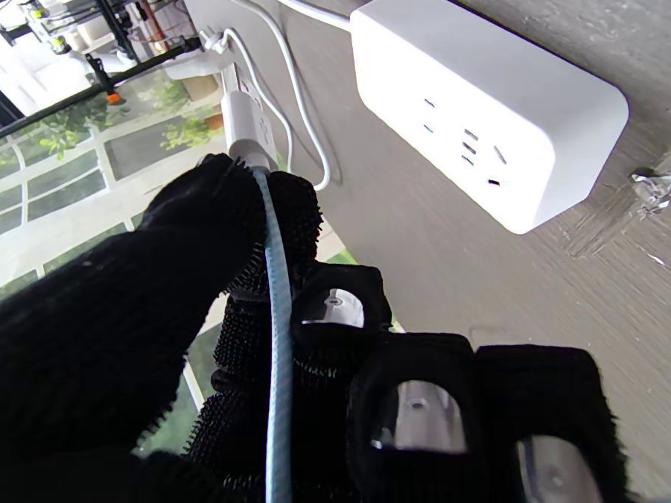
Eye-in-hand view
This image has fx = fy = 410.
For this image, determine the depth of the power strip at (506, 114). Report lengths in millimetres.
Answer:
~124 millimetres
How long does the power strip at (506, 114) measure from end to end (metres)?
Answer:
~0.115 metres
